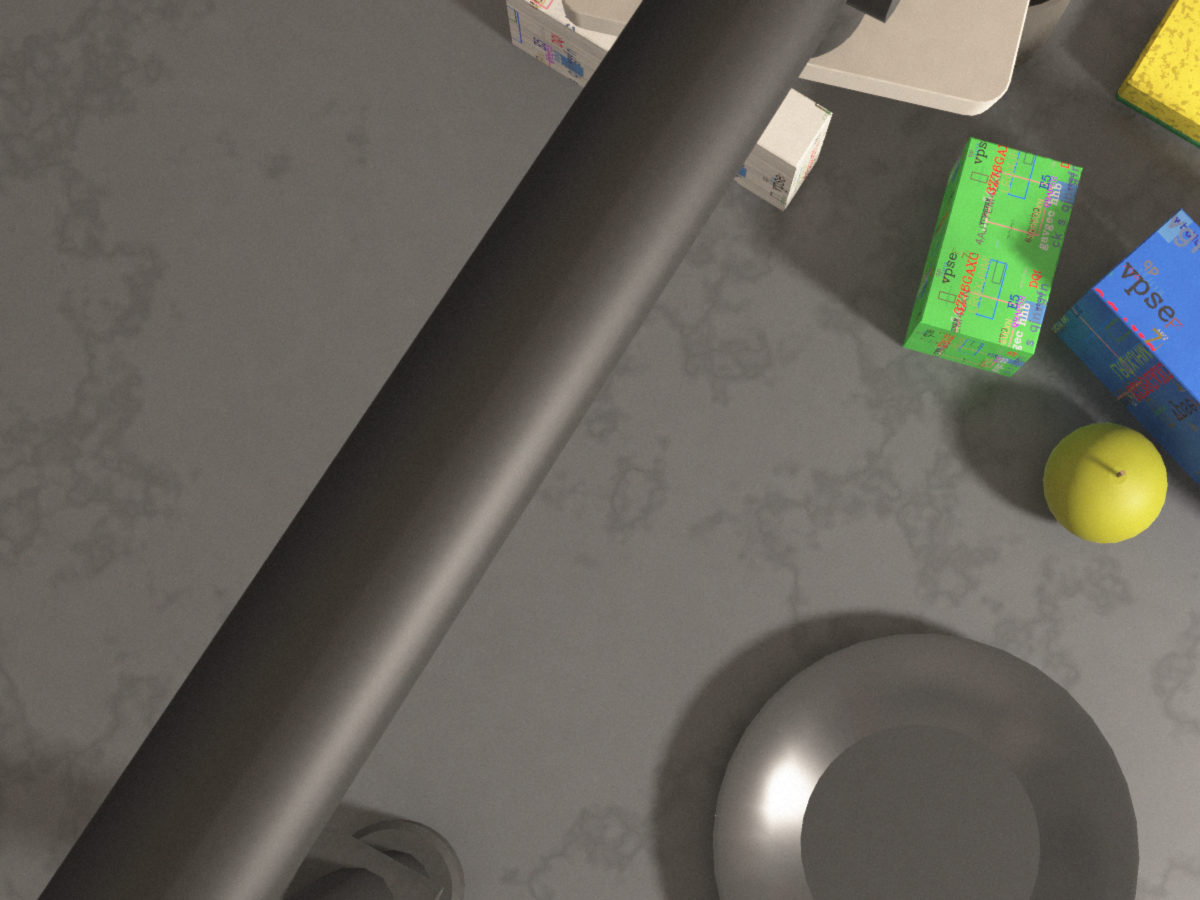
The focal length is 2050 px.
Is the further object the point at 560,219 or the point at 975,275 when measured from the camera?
the point at 975,275

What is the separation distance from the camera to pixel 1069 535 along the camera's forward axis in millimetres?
1095

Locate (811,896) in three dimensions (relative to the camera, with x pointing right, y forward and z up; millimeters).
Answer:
(110, 1064, -231)

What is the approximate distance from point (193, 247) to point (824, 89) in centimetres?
35.8

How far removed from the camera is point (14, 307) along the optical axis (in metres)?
1.120

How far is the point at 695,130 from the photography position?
0.451 metres

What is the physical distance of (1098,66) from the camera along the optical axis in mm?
1134

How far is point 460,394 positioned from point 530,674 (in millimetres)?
674

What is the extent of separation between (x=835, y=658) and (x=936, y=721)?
6.6 centimetres

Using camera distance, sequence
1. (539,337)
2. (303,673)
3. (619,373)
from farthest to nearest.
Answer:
(619,373), (539,337), (303,673)

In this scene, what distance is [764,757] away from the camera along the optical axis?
1.062 m

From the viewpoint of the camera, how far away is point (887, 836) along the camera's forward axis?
3.505 ft

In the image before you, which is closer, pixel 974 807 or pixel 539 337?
pixel 539 337

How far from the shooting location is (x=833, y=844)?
1068 millimetres

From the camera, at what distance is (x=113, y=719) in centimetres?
108.5

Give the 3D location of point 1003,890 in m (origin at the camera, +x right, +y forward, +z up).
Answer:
(0.209, 1.064, -0.228)

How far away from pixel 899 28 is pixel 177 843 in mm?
362
